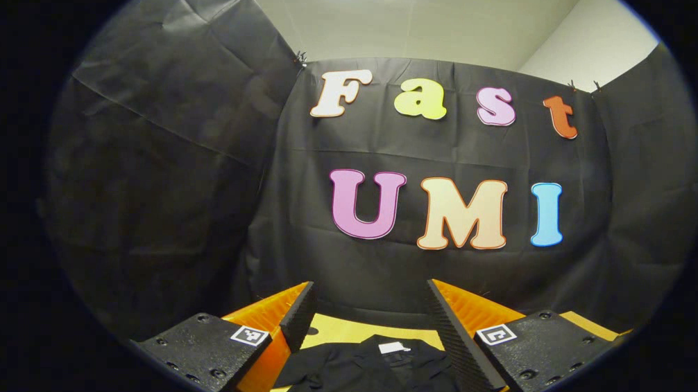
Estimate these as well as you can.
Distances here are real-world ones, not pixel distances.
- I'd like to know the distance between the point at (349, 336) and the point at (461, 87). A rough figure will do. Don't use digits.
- One thousand one hundred seventy-seven millimetres.
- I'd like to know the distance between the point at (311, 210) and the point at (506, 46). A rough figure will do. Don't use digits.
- Two thousand four hundred twenty-three millimetres.
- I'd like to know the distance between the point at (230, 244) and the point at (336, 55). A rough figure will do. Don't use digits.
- Two thousand four hundred fifteen millimetres.
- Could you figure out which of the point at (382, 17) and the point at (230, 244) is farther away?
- The point at (382, 17).
